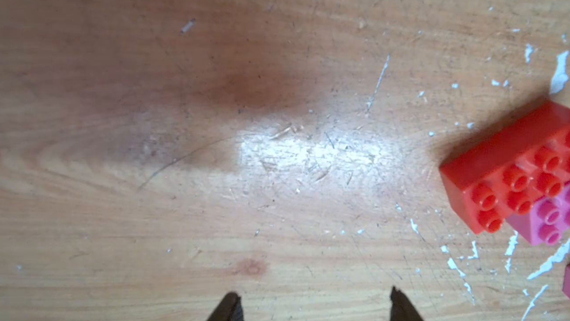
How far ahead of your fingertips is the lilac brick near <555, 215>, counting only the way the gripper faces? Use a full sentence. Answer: Ignoring sideways offset, the lilac brick near <555, 215> is ahead of the fingertips along the tool axis by 55 mm.
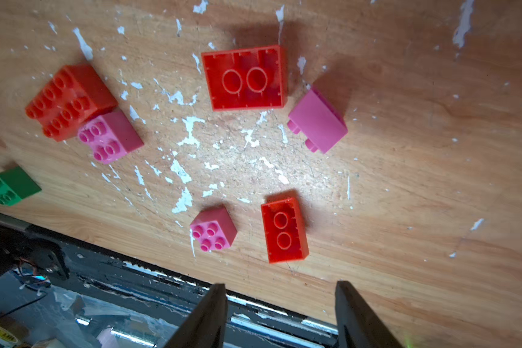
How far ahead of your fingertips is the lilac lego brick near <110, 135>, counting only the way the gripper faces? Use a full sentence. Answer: Ignoring sideways offset, the lilac lego brick near <110, 135> is ahead of the fingertips along the tool axis by 98 mm.
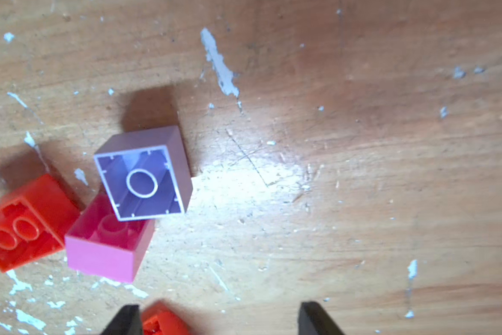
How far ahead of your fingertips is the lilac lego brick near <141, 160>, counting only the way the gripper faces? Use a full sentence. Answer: Ignoring sideways offset, the lilac lego brick near <141, 160> is ahead of the fingertips along the tool axis by 46 mm.
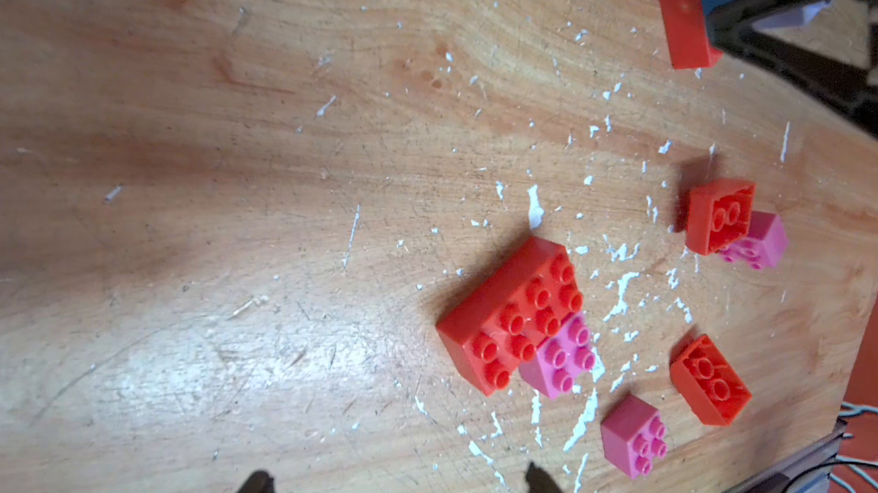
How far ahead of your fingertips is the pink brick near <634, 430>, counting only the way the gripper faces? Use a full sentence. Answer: Ignoring sideways offset, the pink brick near <634, 430> is ahead of the fingertips along the tool axis by 126 mm.
